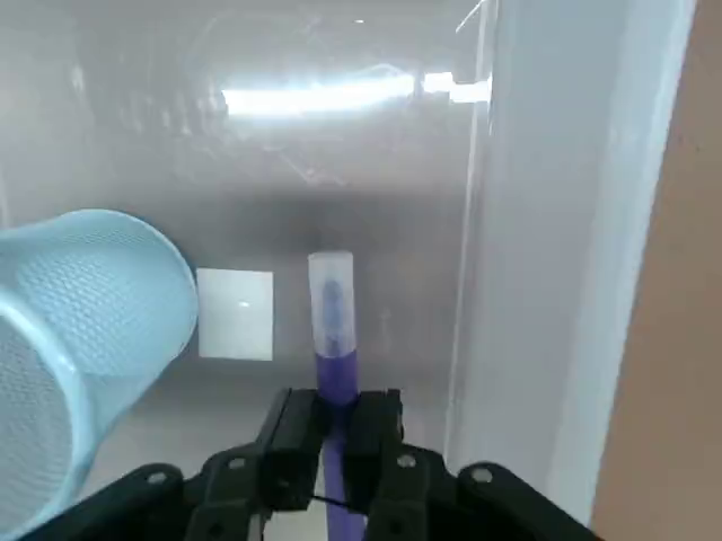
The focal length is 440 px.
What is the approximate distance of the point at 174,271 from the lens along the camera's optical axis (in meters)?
0.190

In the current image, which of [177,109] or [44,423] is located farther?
[44,423]

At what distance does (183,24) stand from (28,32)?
0.200 ft

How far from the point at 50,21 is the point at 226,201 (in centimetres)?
9.6

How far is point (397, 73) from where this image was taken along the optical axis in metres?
0.185

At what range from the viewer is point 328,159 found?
192 mm

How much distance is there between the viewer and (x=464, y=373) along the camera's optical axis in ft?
0.737

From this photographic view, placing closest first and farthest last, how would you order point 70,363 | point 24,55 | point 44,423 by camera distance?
point 70,363 < point 24,55 < point 44,423

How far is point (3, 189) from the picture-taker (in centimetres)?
18.9

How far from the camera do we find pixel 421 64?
184 millimetres

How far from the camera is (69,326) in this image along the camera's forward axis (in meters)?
0.115

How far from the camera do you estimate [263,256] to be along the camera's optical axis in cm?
20.2

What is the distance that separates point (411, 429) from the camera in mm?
230

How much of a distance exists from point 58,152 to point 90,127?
0.72 inches

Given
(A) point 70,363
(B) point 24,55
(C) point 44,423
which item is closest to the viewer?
(A) point 70,363

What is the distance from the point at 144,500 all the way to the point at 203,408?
137 millimetres

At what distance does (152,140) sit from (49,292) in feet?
0.307

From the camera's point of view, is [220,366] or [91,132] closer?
[91,132]

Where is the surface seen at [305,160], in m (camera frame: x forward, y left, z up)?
(0.192, 0.026, 0.051)

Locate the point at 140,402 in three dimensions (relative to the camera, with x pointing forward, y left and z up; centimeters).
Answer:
(21.9, 11.3, -6.5)

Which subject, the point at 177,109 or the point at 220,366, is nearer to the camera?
the point at 177,109

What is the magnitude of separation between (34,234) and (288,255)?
9.5cm

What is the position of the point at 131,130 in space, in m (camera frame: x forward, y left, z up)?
(0.185, 0.100, 0.062)
